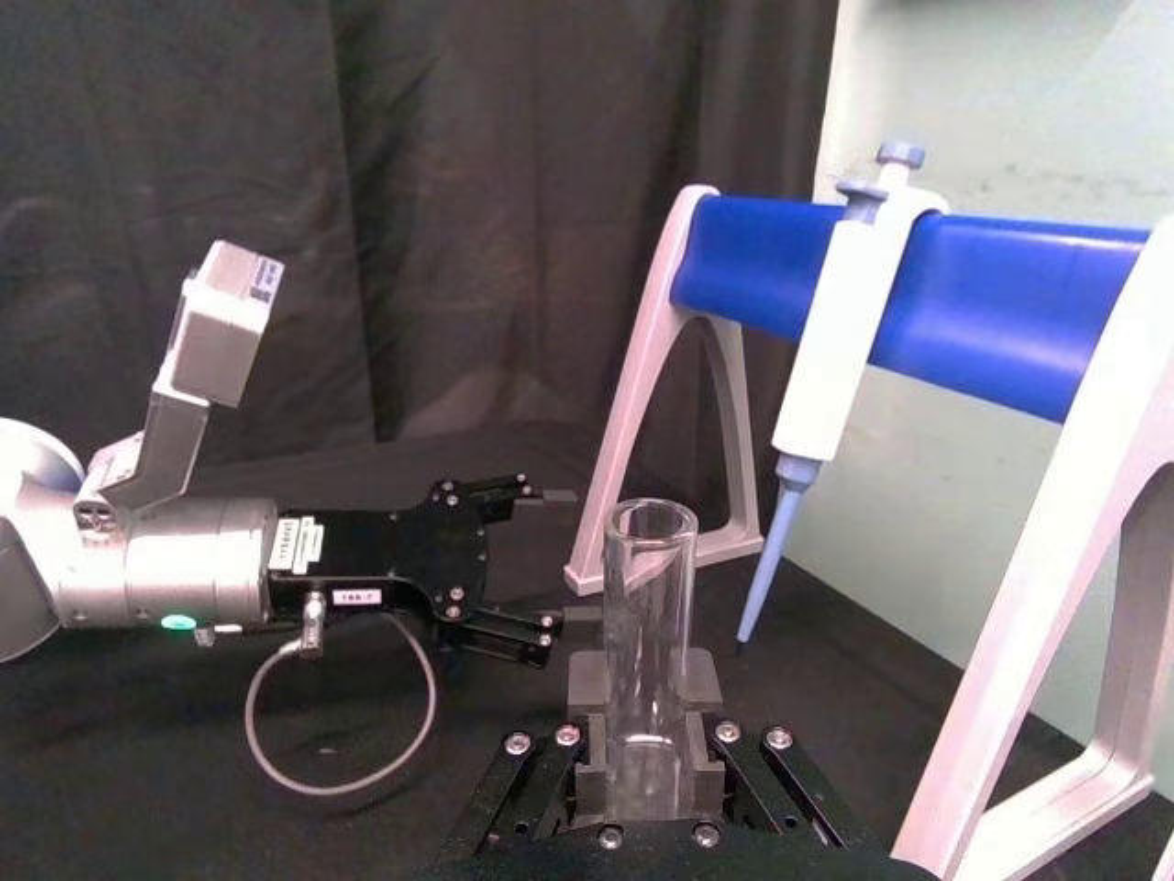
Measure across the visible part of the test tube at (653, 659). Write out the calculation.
Physical span ≈ 1.5 cm
Edge pixels: (608, 659), (685, 659)
Apparent span = 685 - 608 = 77 px
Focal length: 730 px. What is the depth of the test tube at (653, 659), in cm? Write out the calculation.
Distance = focal length · physical span / apparent span = 730 · 1.5 / 77 = 14.2 cm
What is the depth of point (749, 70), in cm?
74.0
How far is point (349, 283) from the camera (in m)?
0.685
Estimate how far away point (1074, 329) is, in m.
0.252
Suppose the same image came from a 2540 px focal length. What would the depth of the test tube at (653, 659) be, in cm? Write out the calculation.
Distance = focal length · physical span / apparent span = 2540 · 1.5 / 77 = 49.5 cm
